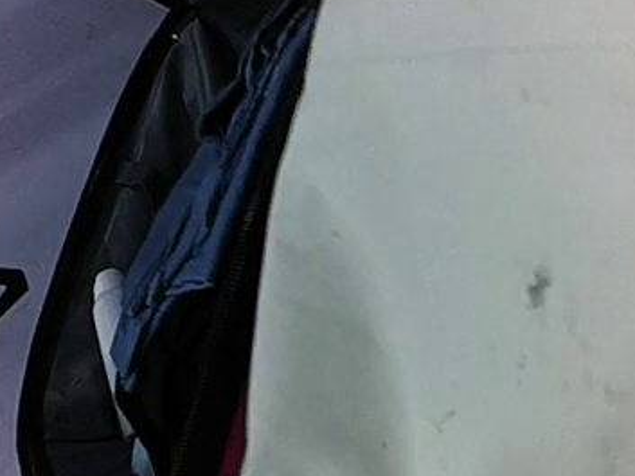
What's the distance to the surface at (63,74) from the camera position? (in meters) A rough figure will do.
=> About 0.67 meters.
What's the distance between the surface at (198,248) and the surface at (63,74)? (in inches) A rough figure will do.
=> Looks like 20 inches.
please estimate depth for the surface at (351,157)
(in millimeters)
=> 147 millimeters from the camera.
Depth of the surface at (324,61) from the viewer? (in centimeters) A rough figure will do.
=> It's 17 centimeters away.
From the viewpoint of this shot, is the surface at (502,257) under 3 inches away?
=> Nope.
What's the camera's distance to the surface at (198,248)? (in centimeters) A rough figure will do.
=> Estimated at 28 centimeters.
